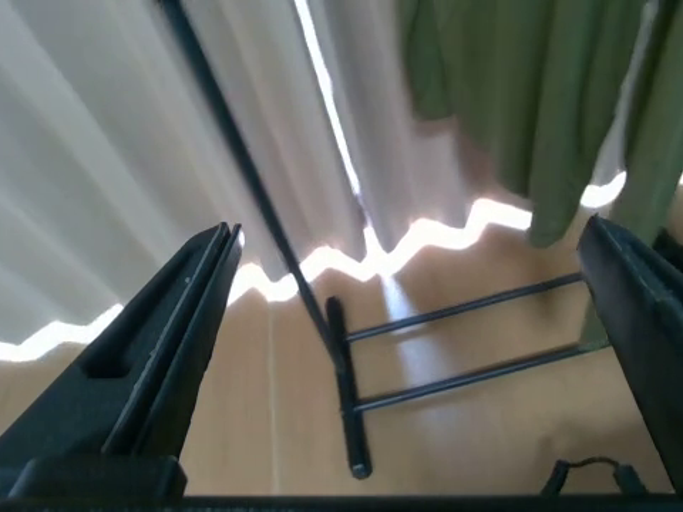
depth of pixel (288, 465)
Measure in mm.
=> Approximately 859 mm.
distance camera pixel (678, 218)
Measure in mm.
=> Its depth is about 946 mm.
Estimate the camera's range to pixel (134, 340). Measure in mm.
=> 133 mm, roughly.
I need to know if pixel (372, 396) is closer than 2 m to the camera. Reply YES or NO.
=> YES
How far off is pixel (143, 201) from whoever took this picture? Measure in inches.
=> Roughly 38.3 in from the viewpoint.
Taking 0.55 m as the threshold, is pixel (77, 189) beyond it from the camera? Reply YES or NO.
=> YES
